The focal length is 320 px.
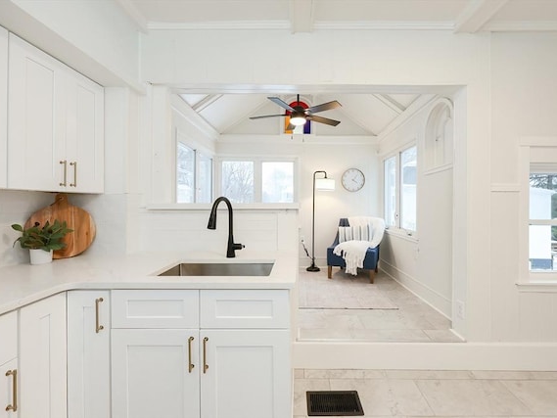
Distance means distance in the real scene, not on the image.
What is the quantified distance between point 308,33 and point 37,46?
1.64m

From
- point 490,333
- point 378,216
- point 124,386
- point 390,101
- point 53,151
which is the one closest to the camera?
point 124,386

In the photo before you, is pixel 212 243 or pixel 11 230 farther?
pixel 212 243

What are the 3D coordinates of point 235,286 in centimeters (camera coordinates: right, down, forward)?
(-18, 33, 138)

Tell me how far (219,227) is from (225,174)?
3770 millimetres

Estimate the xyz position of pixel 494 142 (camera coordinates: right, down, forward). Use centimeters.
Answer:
(156, -48, 225)

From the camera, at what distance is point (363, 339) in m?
2.37

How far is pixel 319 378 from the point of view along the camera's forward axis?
2.19 meters

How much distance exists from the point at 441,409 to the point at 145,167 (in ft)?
8.09

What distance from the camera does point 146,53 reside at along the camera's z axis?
231 centimetres

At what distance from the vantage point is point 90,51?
1.77m

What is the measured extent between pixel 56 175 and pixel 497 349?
3.05 meters

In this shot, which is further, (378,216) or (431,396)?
(378,216)

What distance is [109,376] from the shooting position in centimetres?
143

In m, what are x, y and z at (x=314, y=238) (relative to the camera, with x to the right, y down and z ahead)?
(0.67, 0.54, 5.80)

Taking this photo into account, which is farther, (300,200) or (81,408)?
(300,200)

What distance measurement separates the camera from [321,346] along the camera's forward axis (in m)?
2.31

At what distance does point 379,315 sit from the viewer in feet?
9.94

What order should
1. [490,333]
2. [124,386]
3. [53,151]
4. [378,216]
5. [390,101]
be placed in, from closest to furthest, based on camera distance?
[124,386] < [53,151] < [490,333] < [390,101] < [378,216]

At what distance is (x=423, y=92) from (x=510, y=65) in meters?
0.60

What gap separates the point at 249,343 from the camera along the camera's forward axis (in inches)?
54.6

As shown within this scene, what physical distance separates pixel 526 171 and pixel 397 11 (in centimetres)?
145

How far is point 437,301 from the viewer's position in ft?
10.6
